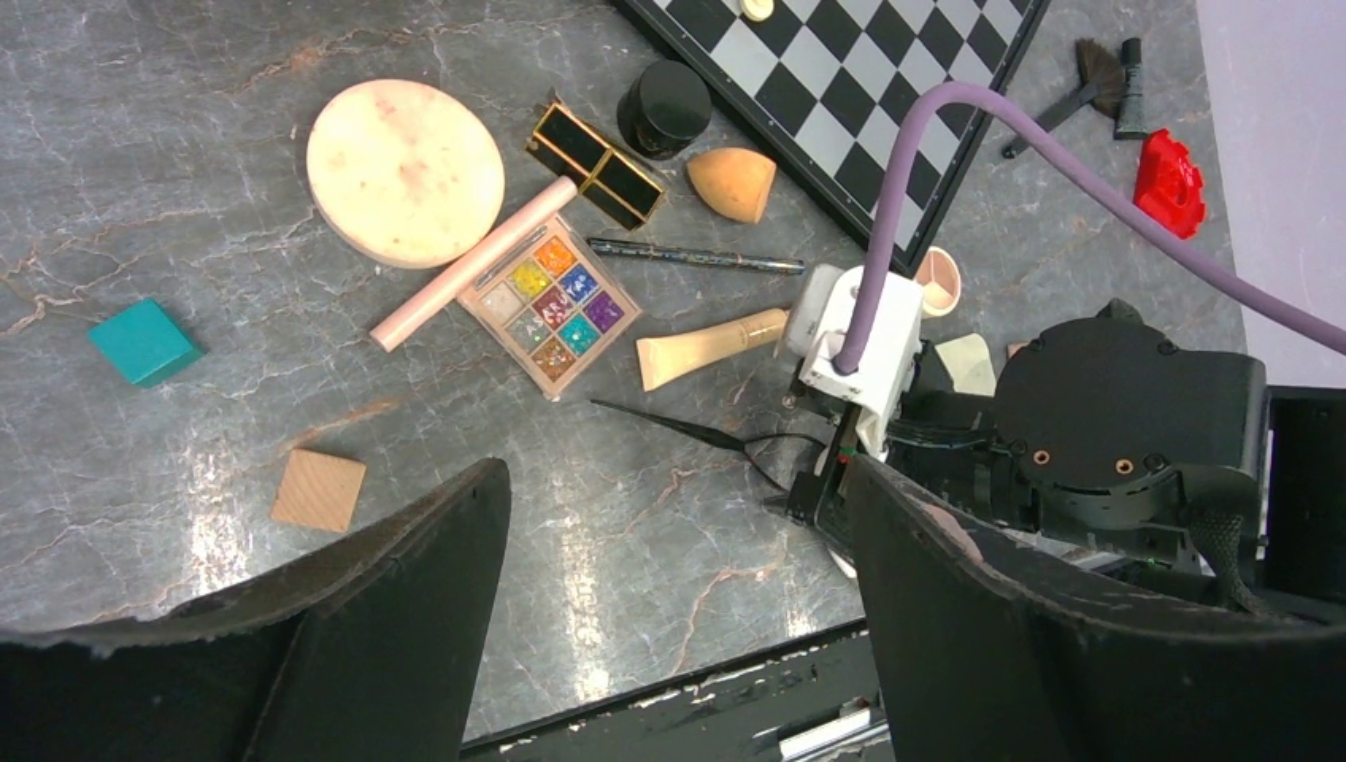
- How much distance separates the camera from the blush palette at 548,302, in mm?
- 358 mm
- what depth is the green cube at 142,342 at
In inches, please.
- 10.4 in
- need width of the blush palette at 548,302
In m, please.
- 0.069 m
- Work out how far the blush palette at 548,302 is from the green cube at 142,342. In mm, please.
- 171 mm
